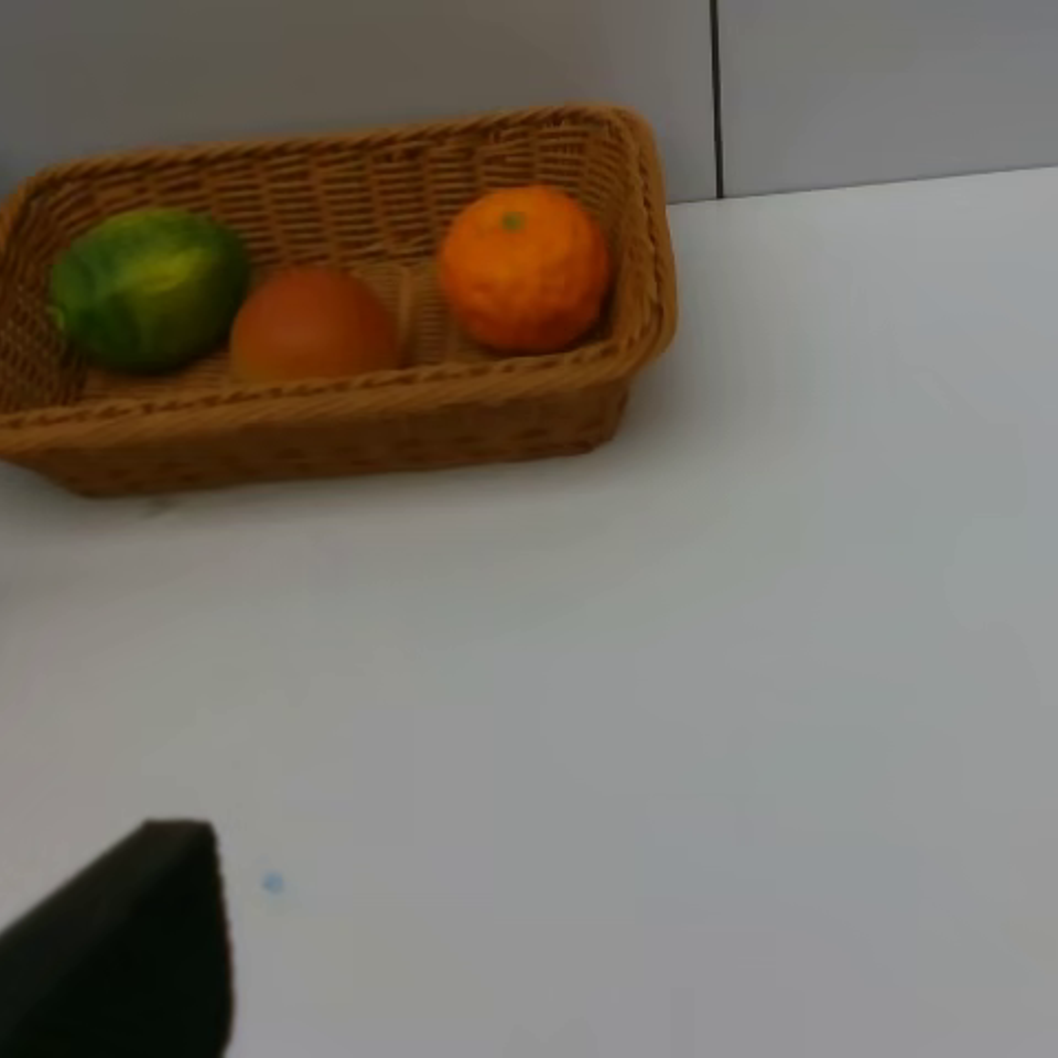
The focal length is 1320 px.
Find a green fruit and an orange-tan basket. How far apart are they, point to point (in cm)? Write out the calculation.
Green fruit: at (146, 287), depth ≈ 57.0 cm
Orange-tan basket: at (327, 430), depth ≈ 53.1 cm
Offset in the image plane ≈ 10.6 cm
Depth offset = 57.0 - 53.1 = 3.9 cm
Distance = √(offset in the image plane² + depth offset²) = √(10.6² + 3.9²) = 11.3 cm
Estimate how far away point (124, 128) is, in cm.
65.1
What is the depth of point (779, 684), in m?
0.477
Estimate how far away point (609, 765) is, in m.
0.459
